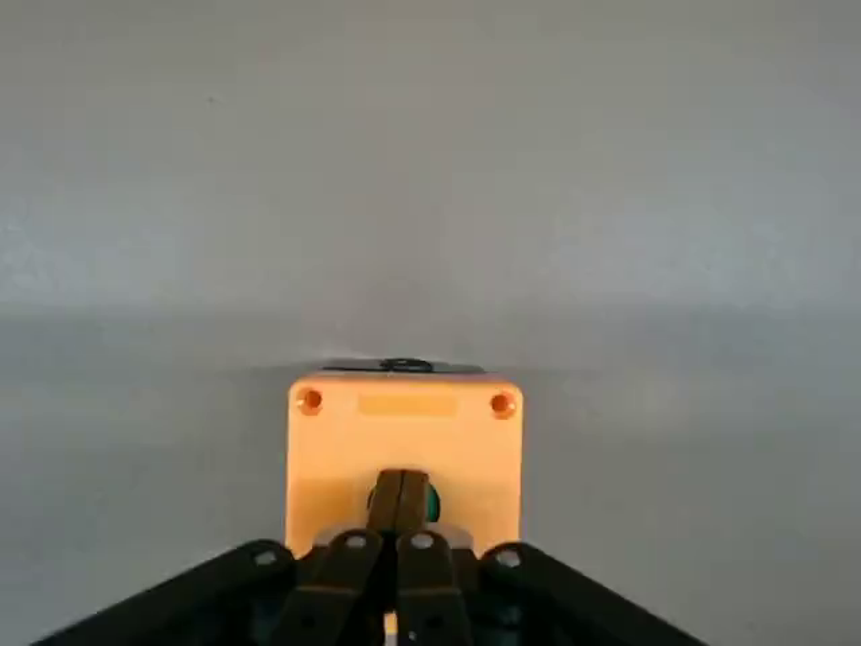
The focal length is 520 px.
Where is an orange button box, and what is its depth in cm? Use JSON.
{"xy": [404, 431], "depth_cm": 17.0}
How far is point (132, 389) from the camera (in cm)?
22.3
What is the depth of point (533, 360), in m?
0.232
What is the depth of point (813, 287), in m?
0.237
